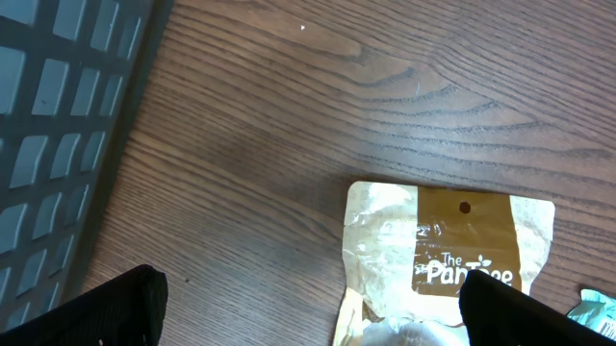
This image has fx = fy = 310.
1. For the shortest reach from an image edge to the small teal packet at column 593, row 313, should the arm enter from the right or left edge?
right
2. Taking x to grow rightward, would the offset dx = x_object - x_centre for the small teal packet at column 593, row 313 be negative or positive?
positive
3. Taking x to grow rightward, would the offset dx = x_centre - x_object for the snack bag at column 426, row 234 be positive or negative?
negative
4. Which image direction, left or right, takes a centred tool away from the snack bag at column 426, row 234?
left
